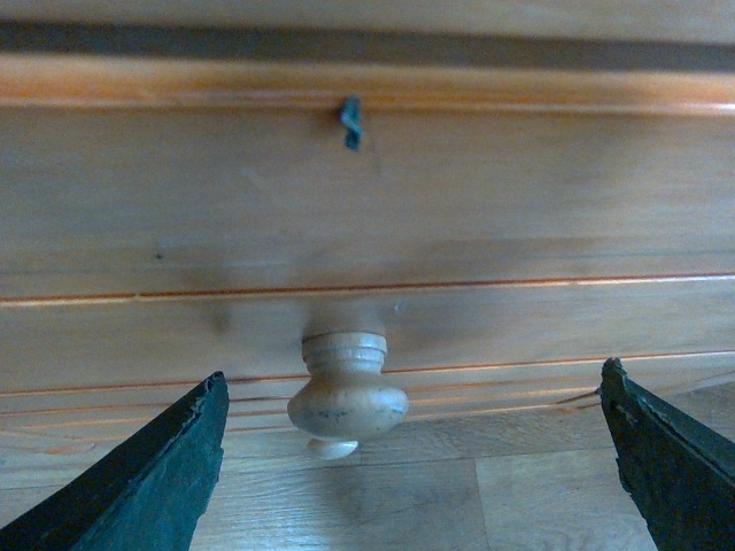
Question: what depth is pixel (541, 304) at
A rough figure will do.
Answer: 4 in.

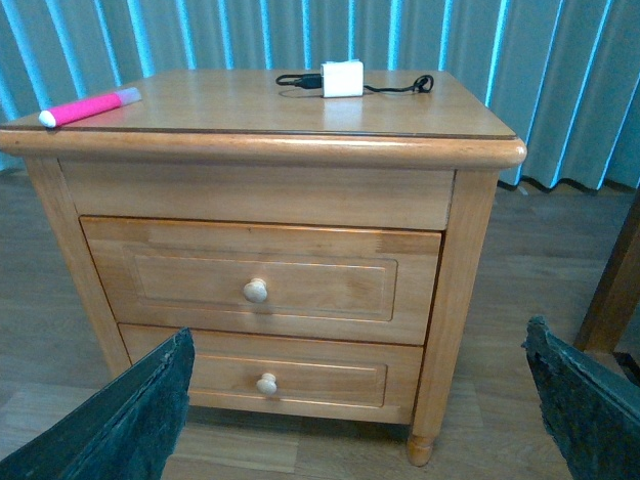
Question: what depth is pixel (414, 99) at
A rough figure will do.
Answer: 18 in.

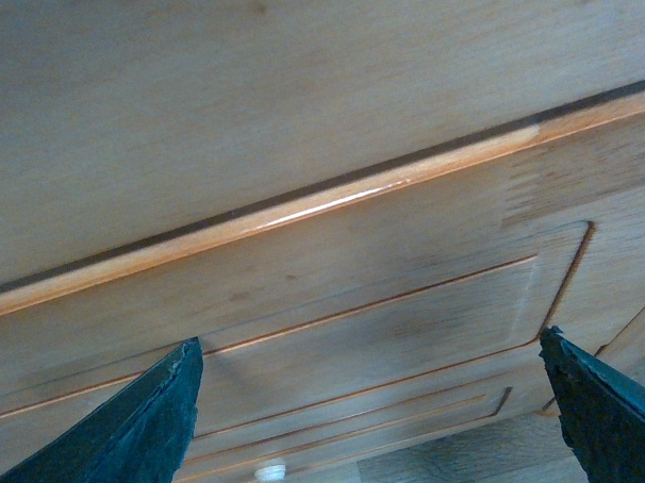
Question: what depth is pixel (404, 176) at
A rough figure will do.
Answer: 3 in.

